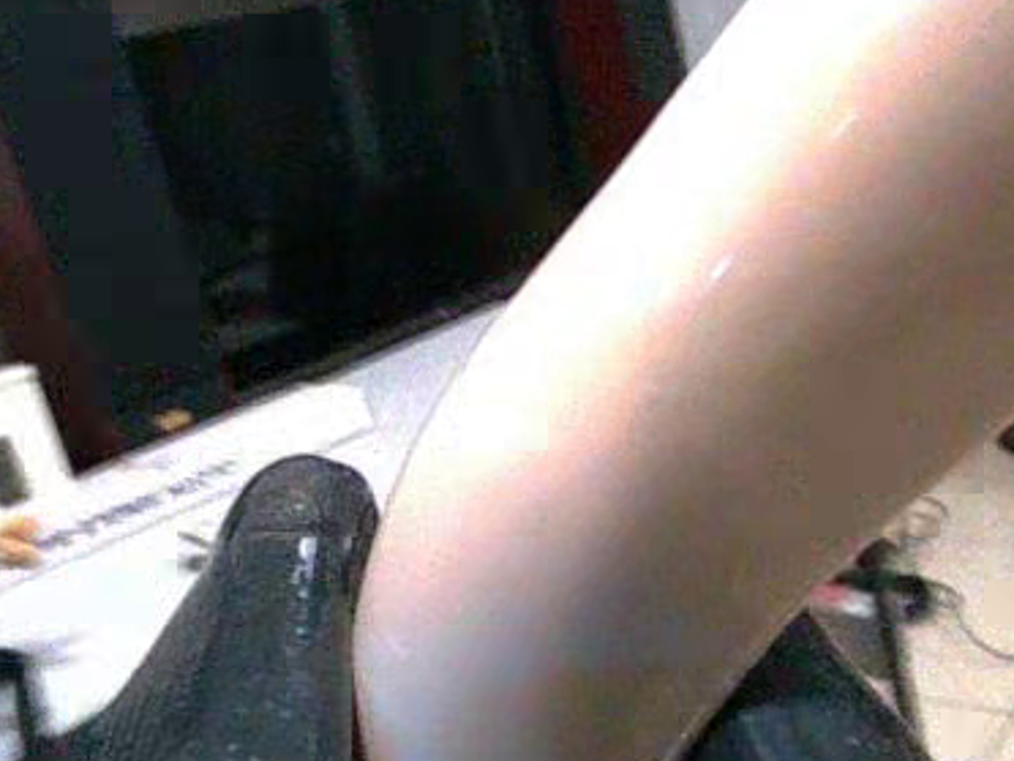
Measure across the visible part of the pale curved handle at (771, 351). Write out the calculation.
Physical span ≈ 2.4 cm
Endpoints: (590, 214), (940, 478)
Span in pixels = √((940 − 590)² + (478 − 214)²) = 438 px
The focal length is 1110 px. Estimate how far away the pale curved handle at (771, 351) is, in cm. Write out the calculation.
Distance = focal length × physical span / span in pixels = 1110 × 2.4 / 438 = 6.1 cm
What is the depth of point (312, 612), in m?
0.067
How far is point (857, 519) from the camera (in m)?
0.060
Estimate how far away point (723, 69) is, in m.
0.061
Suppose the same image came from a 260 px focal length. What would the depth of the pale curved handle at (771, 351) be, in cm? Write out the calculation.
Distance = focal length × physical span / span in pixels = 260 × 2.4 / 438 = 1.4 cm
